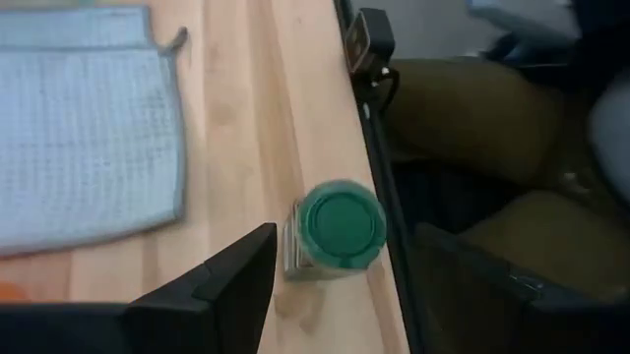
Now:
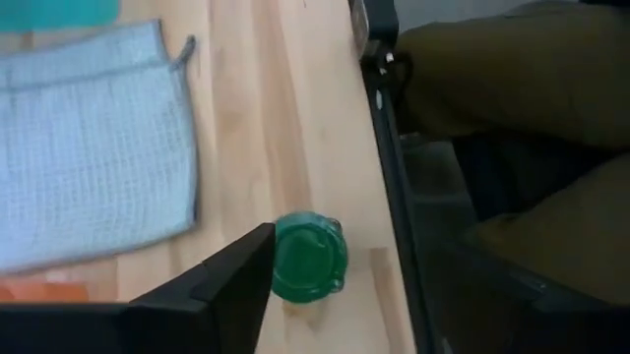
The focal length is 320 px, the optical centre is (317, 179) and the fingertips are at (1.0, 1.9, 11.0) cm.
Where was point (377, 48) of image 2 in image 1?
[372, 62]
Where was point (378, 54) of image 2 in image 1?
[372, 68]
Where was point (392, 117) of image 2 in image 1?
[379, 127]
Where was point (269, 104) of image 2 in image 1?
[262, 102]
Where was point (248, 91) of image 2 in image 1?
[241, 88]
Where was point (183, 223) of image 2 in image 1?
[168, 214]
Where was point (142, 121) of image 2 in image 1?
[122, 103]
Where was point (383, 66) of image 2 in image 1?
[376, 79]
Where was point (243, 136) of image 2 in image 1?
[235, 129]
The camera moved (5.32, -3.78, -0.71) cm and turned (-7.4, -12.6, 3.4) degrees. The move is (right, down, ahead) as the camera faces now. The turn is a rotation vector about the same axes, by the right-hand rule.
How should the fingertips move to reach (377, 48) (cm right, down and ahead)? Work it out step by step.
Match in image 1: (372, 62)
Lens distortion: small
Without the rotation = (372, 62) rotated by (7.4, 12.6, -3.4) degrees = (445, -3)
Shift in x = 445 - 377 = 68 px
Pixels from centre = 445 - 317 = 128 px
Depth = (focal length × move right - pixels from centre × move ahead) / shift = (320 × 5.32 - 128 × (-0.71)) / 68 = (1702.4 - (-90.88)) / 68 = 1793.28 / 68 = 26.4 cm
Right of the camera = (x - centre x) × depth / focal length = (377 - 317) × 26.4 / 320 = 5.0 cm
Down from the camera = (y - centre y) × depth / focal length = (48 - 179) × 26.4 / 320 = -10.8 cm
Offset = (right, down, depth) - fingertips = (5.0, -10.8, 26.4) - (1.0, 1.9, 11.0) = (4.0, -12.7, 15.4) cm
If I closed now, would that point be between the fingertips? no
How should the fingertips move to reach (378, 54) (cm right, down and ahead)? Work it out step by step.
Match in image 1: (372, 68)
Lens distortion: small
Without the rotation = (372, 68) rotated by (7.4, 12.6, -3.4) degrees = (445, 4)
Shift in x = 445 - 378 = 67 px
Pixels from centre = 445 - 317 = 128 px
Depth = (focal length × move right - pixels from centre × move ahead) / shift = (320 × 5.32 - 128 × (-0.71)) / 67 = (1702.4 - (-90.88)) / 67 = 1793.28 / 67 = 26.8 cm
Right of the camera = (x - centre x) × depth / focal length = (378 - 317) × 26.8 / 320 = 5.1 cm
Down from the camera = (y - centre y) × depth / focal length = (54 - 179) × 26.8 / 320 = -10.5 cm
Offset = (right, down, depth) - fingertips = (5.1, -10.5, 26.8) - (1.0, 1.9, 11.0) = (4.1, -12.4, 15.8) cm
If I closed now, would that point be between the fingertips? no
